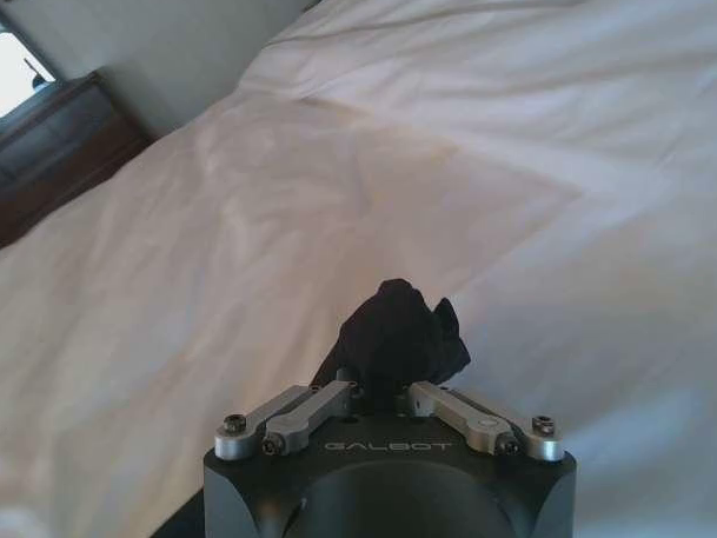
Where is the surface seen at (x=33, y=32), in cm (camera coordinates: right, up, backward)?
(-190.0, 138.6, -264.7)

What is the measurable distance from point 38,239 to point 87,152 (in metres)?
1.683

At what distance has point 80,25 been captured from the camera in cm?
272.1

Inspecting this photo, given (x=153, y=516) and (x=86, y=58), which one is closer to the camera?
(x=153, y=516)

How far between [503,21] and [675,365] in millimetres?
374

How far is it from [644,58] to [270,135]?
613 mm

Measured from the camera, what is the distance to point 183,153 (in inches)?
44.09

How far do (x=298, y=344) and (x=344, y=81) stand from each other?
481 millimetres

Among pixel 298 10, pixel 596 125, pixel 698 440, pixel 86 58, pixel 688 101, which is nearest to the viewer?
pixel 698 440

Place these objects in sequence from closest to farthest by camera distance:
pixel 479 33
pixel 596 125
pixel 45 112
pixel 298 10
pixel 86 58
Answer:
pixel 596 125 → pixel 479 33 → pixel 45 112 → pixel 86 58 → pixel 298 10

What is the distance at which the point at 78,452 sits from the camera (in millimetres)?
437

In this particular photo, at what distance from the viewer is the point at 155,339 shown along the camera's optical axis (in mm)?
533

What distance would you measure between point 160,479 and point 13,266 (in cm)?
104.2

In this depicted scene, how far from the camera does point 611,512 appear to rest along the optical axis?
21.1 centimetres

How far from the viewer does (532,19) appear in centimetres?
43.0

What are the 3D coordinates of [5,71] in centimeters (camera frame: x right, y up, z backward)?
(-208.0, 116.7, -266.1)

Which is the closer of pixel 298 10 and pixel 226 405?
pixel 226 405

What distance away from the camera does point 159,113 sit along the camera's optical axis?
121.13 inches

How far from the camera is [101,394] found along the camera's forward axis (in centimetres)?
49.4

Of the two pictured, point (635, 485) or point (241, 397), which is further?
point (241, 397)

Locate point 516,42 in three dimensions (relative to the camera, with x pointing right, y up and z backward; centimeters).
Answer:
(14.6, 21.0, -42.9)

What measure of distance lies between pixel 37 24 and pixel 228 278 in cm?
305.9

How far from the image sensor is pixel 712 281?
256 millimetres
